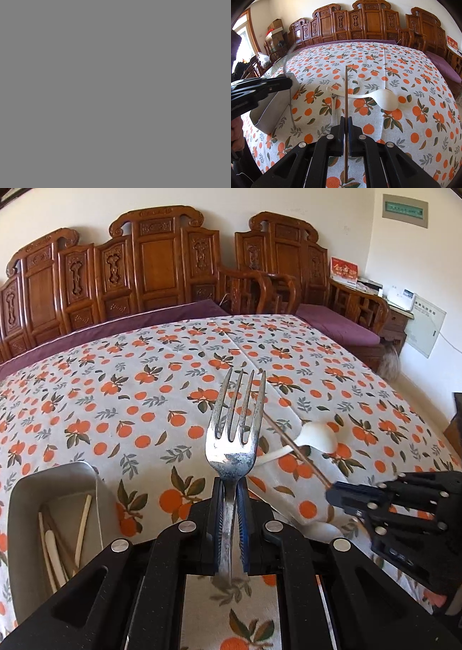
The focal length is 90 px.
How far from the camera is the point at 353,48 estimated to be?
442 mm

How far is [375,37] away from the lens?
3.041 feet

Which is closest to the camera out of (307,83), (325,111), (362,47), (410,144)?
(410,144)

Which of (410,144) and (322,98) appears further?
(322,98)

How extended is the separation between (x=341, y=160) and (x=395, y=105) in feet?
0.49

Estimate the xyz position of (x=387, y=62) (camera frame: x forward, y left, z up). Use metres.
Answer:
(0.298, -0.159, 0.136)

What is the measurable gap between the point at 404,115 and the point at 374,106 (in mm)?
69

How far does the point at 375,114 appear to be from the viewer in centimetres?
16.9

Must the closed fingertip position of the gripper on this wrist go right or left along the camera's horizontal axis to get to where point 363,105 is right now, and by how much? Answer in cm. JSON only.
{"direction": "right", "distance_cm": 3.7}

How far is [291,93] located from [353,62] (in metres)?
0.25

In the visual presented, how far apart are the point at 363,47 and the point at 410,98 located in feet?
1.29

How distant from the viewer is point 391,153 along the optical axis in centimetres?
5.3

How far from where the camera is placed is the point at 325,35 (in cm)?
114.1

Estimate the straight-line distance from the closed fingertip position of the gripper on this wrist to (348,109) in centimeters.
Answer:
6.1

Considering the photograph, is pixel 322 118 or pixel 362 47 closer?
pixel 322 118

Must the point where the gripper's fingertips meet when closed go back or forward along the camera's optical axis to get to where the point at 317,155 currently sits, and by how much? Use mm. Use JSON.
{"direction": "back", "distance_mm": 76}

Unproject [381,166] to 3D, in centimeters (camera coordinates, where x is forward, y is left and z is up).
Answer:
(4.3, -2.3, -4.5)

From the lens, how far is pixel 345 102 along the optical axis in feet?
0.46

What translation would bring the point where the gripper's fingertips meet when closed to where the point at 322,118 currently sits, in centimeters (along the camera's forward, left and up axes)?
(5.4, 5.2, -0.9)

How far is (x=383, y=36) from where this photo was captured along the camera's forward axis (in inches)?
34.58

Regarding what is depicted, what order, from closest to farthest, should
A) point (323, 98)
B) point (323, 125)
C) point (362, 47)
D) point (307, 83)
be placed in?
point (323, 125) → point (323, 98) → point (307, 83) → point (362, 47)

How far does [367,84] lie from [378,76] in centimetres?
4.9

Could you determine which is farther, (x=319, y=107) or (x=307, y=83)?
(x=307, y=83)

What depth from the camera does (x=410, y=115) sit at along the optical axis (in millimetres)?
150

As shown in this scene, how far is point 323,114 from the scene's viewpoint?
0.19m

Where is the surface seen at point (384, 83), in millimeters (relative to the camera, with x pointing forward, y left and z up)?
(225, -104, 39)

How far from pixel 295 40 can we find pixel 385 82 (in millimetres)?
2002
